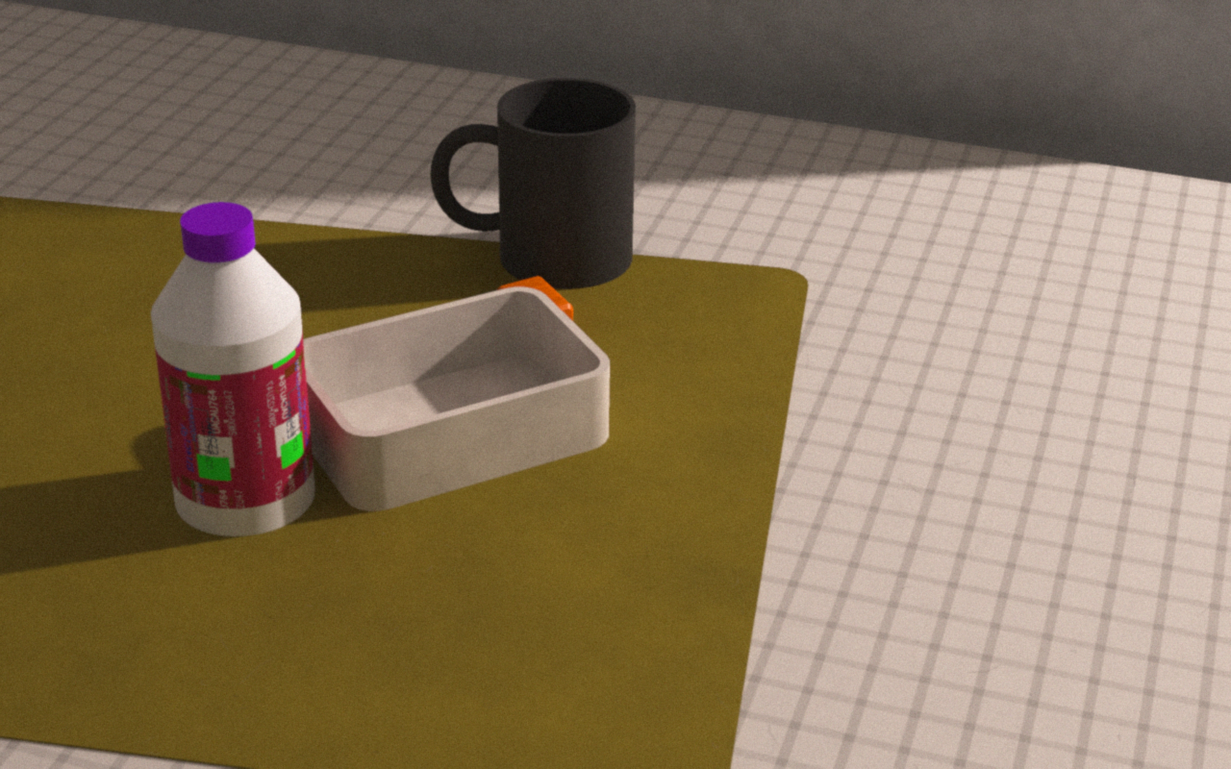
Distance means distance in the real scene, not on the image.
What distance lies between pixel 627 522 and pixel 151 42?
0.63 metres

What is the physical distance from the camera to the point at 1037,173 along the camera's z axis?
121.0 centimetres

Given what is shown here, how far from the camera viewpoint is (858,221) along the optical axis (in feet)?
3.79

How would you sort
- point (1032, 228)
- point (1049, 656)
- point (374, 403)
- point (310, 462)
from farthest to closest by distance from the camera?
point (1032, 228) → point (374, 403) → point (310, 462) → point (1049, 656)

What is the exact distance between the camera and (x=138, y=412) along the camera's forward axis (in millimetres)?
972

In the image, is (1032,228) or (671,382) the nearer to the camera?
(671,382)

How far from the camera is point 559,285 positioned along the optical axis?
108.0 cm

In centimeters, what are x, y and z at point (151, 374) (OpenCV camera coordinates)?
(-23.3, -0.5, 100.2)

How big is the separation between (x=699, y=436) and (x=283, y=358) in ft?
0.70

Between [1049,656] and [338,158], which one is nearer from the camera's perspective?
[1049,656]

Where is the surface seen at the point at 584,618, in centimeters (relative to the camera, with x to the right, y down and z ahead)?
(-1.3, 9.9, 84.5)

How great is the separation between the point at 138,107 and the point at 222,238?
18.79 inches

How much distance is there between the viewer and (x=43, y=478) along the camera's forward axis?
3.035 ft

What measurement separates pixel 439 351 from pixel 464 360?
17mm

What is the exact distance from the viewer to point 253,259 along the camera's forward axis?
33.35 inches

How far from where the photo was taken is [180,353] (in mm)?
843

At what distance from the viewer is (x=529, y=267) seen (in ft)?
3.54
